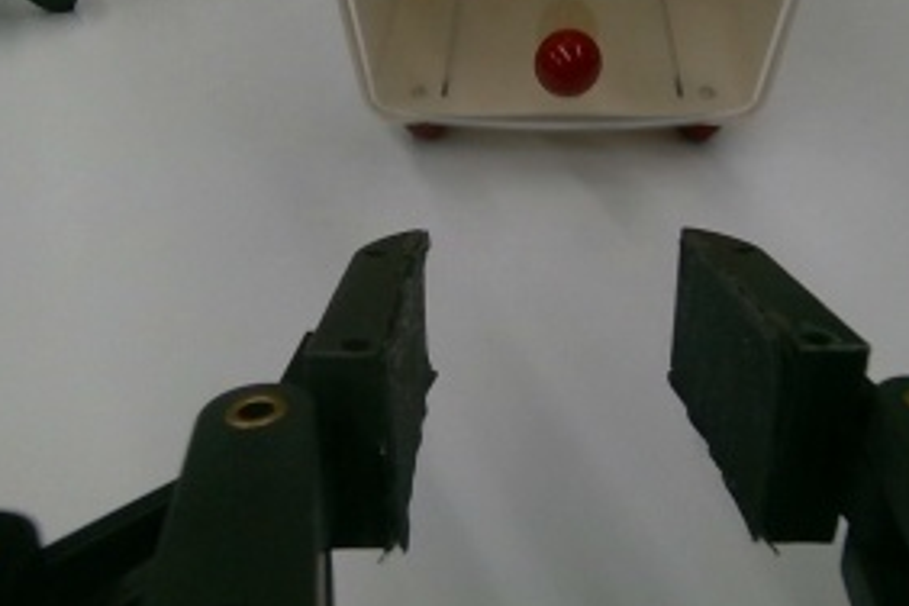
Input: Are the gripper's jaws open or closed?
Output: The gripper is open, with a wide gap between its jaws.
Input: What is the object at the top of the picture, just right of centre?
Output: A cream-coloured drawer or bin with a round red knob
Input: Not the length, the width: how wide is the red knob at (568, 59) (centimeters)?
Output: 1.9 cm.
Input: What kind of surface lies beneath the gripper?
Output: A smooth, plain white surface
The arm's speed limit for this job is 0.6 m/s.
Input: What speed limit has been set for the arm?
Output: 0.6 m/s
